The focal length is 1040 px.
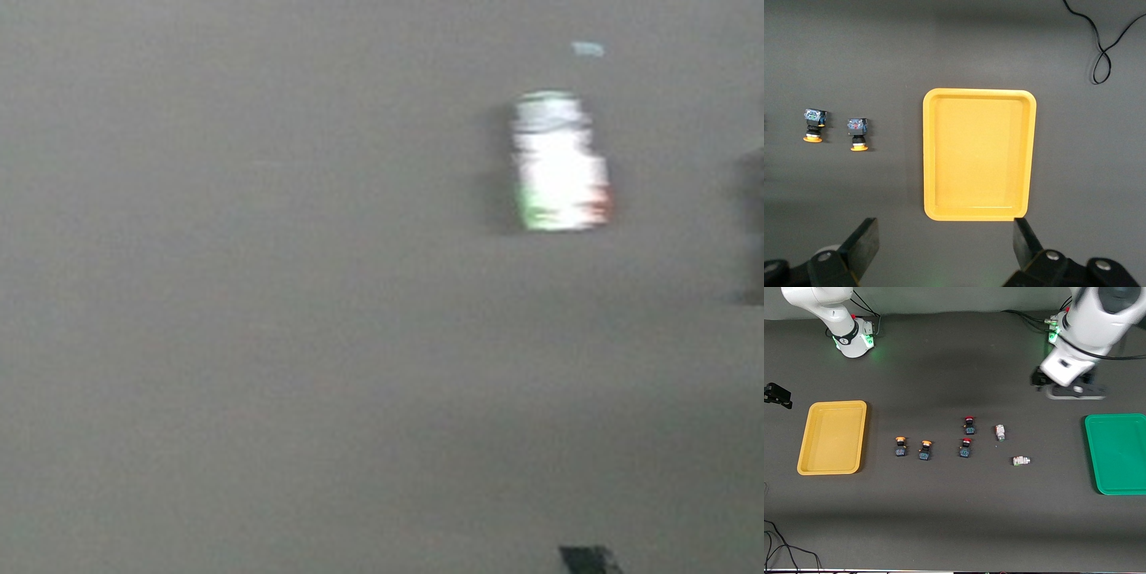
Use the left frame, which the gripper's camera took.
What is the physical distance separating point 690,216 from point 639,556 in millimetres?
193

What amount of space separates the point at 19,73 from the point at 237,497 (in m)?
0.255

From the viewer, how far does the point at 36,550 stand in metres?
0.585

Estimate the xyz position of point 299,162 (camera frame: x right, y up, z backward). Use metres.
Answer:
(-0.043, 0.064, -0.526)

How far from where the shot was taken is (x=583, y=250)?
1.777ft

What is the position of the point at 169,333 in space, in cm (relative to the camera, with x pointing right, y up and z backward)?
(-11.3, -2.5, -55.0)

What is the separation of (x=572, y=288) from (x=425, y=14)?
160 millimetres

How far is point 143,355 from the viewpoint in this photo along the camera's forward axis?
1.815 feet

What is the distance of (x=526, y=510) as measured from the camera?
0.582 m

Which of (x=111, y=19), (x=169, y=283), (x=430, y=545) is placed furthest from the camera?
(x=430, y=545)

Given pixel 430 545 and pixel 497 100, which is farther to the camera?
pixel 430 545

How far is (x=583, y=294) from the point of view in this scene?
1.798 ft

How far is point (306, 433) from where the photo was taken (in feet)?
1.861

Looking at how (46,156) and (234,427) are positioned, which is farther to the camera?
(234,427)

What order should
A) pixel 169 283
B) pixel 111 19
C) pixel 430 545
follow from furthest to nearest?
pixel 430 545, pixel 169 283, pixel 111 19

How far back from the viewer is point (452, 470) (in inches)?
22.63

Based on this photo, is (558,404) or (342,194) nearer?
(342,194)

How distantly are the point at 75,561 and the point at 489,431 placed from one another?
0.244 metres

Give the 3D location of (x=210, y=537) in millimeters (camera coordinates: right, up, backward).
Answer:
(-96, -139, -584)

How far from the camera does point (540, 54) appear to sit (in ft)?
1.685

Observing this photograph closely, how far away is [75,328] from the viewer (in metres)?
0.548

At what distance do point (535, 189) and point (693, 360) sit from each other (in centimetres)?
14.0

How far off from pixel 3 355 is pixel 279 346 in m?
0.150
